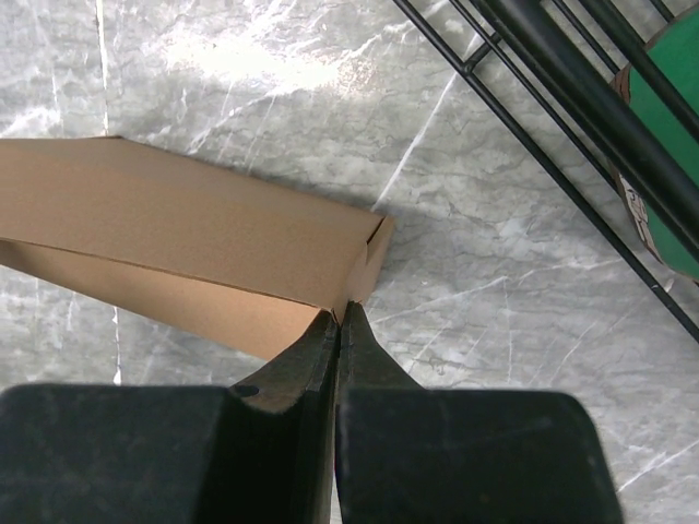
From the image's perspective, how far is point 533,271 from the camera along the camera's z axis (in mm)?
238

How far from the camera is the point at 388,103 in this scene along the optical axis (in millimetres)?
226

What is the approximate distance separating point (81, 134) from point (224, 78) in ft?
0.35

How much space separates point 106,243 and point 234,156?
0.12 m

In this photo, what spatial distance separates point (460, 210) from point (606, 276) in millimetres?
87

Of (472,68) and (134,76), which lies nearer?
(472,68)

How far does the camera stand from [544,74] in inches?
2.54

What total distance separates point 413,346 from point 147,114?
0.21 m

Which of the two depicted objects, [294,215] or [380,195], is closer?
[294,215]

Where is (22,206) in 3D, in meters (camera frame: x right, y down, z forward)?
(-0.128, -0.020, 0.162)

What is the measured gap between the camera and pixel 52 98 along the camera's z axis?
10.49 inches

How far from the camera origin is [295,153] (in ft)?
0.81

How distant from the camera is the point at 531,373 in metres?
0.26

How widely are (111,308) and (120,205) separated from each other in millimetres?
179

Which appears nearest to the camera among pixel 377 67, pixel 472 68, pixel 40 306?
pixel 472 68

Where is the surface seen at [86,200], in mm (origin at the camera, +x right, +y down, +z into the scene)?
(-105, -23, 165)

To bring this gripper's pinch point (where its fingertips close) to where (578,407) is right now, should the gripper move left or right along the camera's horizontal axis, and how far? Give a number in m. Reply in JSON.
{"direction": "right", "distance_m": 0.023}

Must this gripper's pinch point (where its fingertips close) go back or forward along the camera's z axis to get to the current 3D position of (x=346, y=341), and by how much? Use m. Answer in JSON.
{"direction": "back", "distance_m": 0.042}

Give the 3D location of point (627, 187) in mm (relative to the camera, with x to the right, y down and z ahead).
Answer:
(113, -30, 179)

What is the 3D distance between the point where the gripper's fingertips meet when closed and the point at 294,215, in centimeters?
4.8

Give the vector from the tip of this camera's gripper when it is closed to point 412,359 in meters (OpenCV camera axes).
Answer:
(0.040, 0.045, 0.122)

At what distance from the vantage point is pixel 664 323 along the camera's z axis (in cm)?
23.2

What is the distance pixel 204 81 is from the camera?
243 millimetres

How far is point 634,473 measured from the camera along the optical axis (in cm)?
26.4

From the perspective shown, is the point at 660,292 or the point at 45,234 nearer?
the point at 45,234

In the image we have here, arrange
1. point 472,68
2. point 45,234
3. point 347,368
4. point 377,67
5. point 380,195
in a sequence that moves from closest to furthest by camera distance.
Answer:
point 347,368, point 45,234, point 472,68, point 377,67, point 380,195

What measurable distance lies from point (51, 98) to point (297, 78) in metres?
0.16
